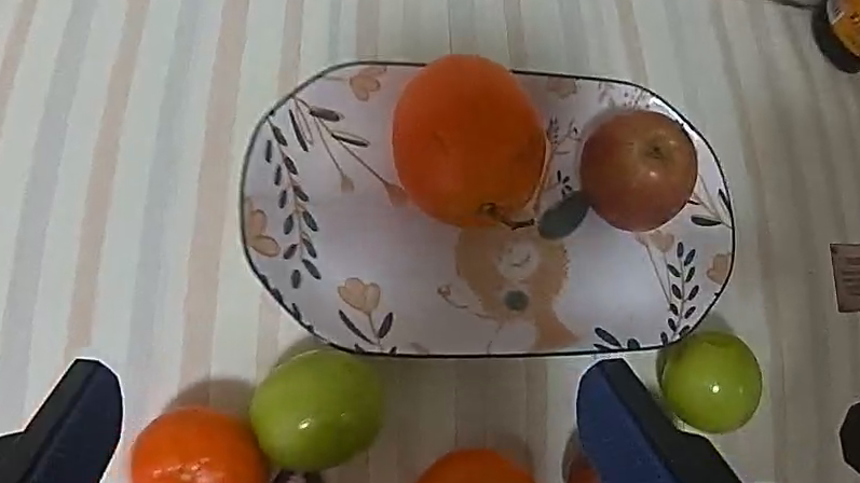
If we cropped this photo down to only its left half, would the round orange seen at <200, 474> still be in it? Yes.
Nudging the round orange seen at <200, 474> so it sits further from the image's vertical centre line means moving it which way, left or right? Left.
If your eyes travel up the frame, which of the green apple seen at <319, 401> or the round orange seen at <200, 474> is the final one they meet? The green apple.
